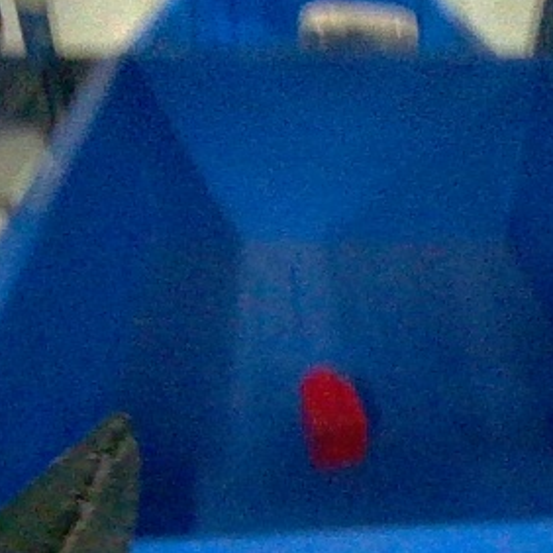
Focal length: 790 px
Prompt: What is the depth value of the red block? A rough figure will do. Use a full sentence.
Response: Looking through the camera, the red block is about 450 mm away.

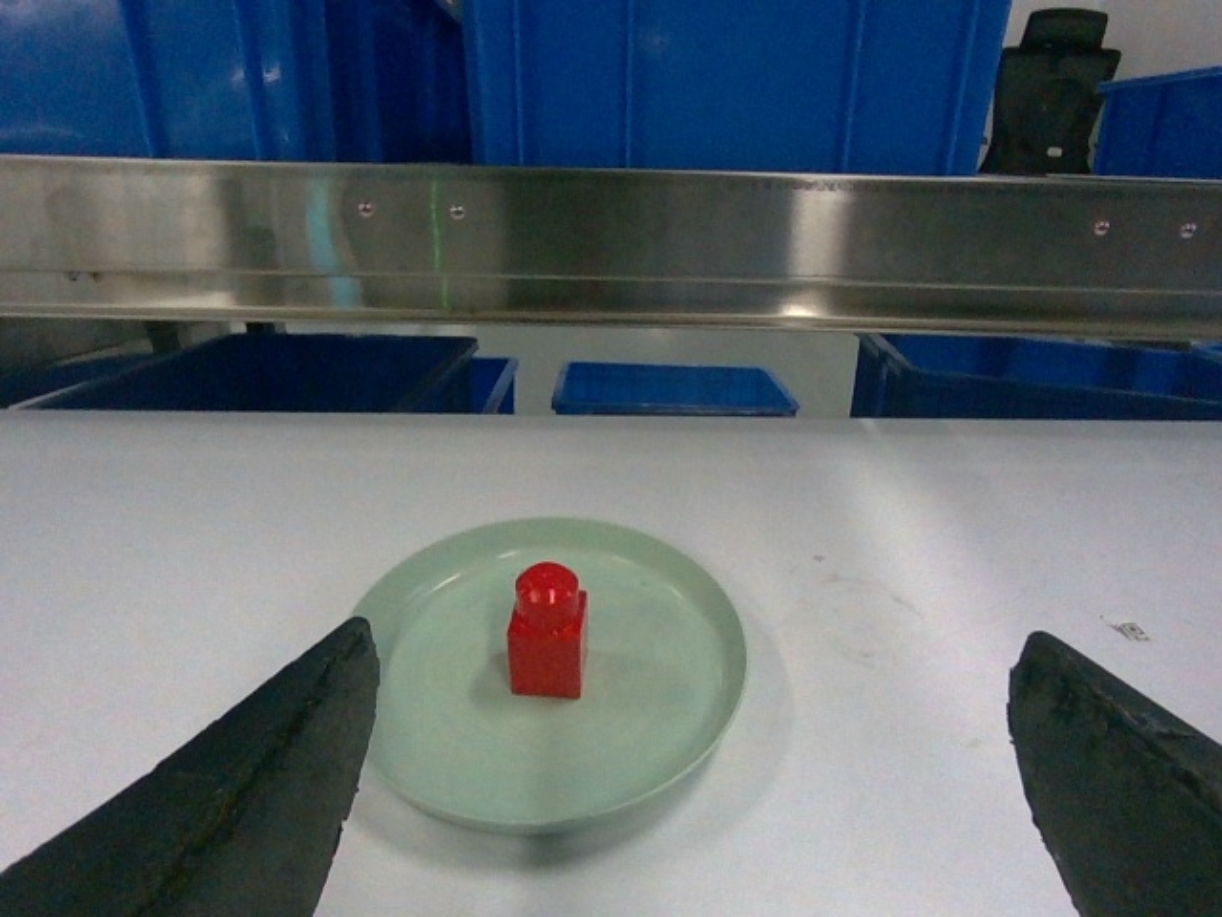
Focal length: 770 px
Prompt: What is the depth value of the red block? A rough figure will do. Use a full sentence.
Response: Looking through the camera, the red block is about 316 mm away.

